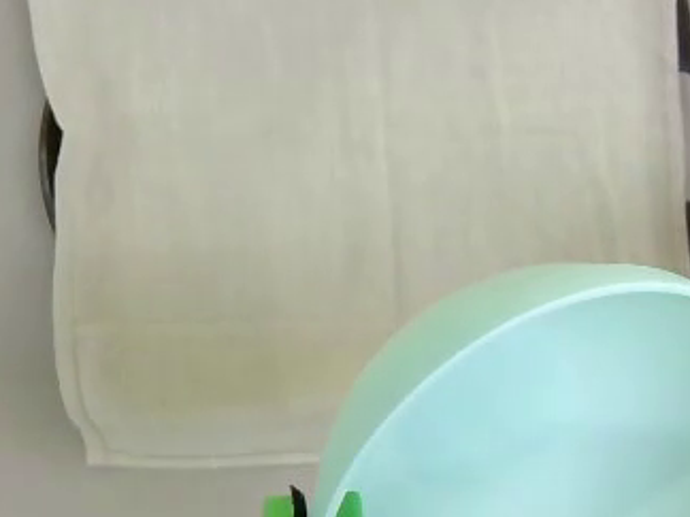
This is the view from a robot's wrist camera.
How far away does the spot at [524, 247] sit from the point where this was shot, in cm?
49 centimetres

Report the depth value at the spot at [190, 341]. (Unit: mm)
444 millimetres

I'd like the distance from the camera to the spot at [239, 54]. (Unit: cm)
44 centimetres

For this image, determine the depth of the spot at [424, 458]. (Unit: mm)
182 millimetres

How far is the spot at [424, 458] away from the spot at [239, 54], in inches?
12 inches

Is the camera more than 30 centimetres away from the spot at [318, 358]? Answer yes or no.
yes

